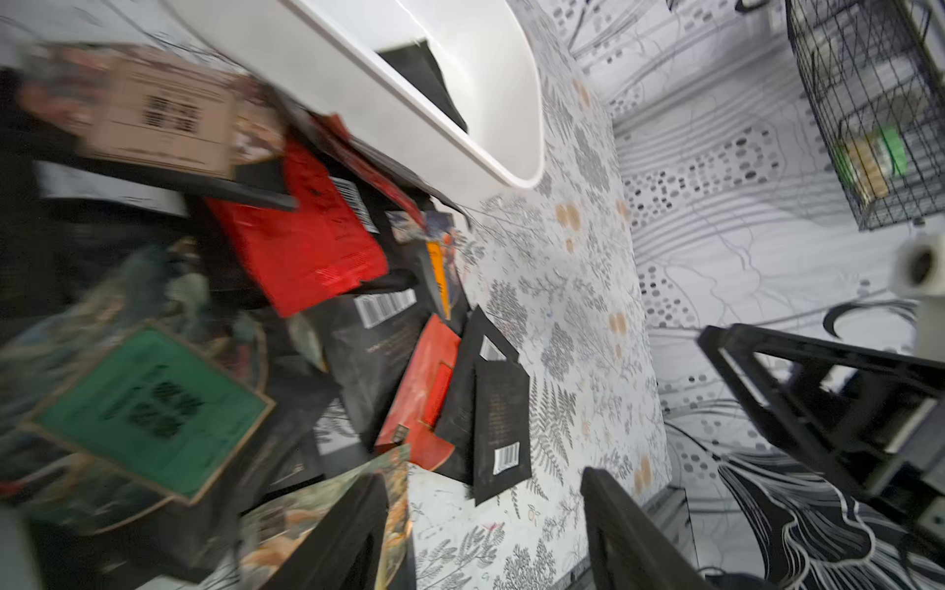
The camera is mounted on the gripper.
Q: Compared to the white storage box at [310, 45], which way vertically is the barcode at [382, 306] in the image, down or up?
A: down
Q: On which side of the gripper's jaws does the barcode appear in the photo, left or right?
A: left
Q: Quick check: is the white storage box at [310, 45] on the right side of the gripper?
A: no
